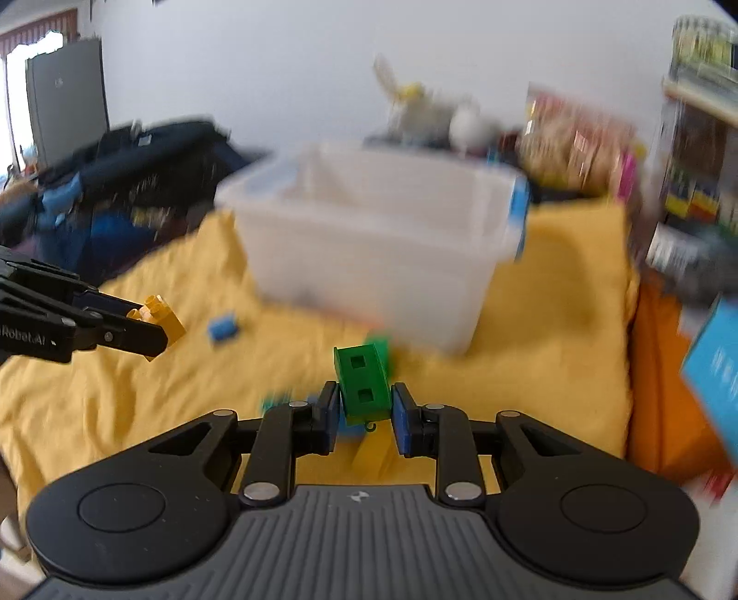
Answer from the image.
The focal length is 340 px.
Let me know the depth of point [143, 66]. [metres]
About 1.073 metres from the camera.
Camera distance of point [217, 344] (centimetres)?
Roughly 30.6 centimetres from the viewpoint.
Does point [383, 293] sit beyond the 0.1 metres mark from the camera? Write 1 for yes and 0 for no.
1
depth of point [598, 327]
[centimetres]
Depth: 30.7 centimetres.
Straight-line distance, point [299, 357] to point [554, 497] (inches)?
That's roughly 10.4 inches.
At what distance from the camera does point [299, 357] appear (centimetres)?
It's about 29.8 centimetres away.
